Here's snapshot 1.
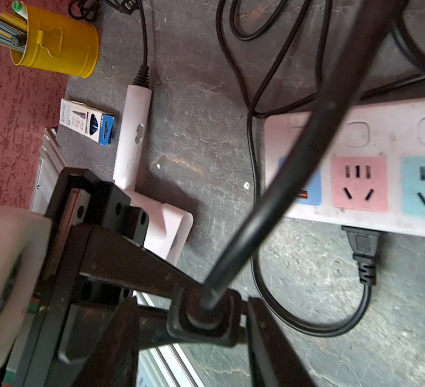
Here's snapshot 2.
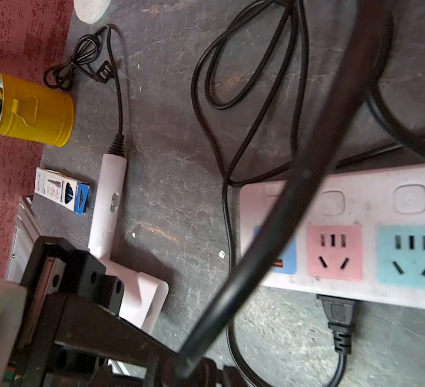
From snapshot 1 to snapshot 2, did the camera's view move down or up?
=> up
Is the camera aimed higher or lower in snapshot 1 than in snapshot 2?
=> lower
